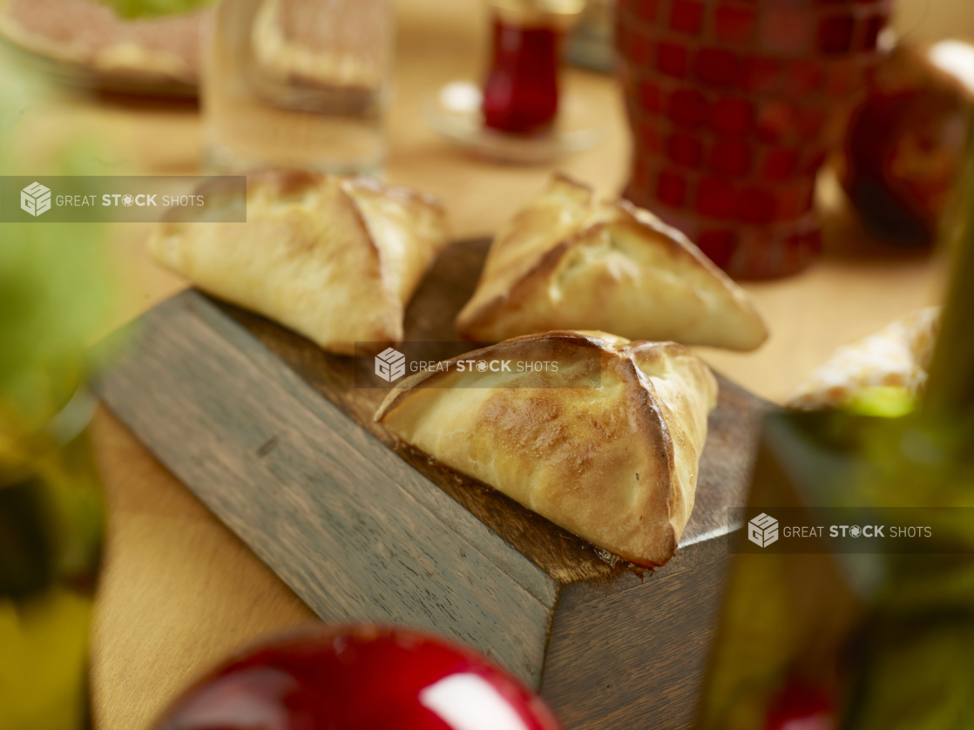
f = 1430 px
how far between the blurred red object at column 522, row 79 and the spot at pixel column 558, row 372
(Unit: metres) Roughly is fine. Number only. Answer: 0.38
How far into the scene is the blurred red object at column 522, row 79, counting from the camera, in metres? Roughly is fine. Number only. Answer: 0.80
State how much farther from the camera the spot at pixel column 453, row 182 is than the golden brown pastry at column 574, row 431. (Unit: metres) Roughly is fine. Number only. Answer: 0.33
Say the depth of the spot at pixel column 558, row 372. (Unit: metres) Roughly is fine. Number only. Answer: 0.46
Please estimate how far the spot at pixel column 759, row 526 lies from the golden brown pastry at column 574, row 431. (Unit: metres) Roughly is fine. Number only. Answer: 0.10
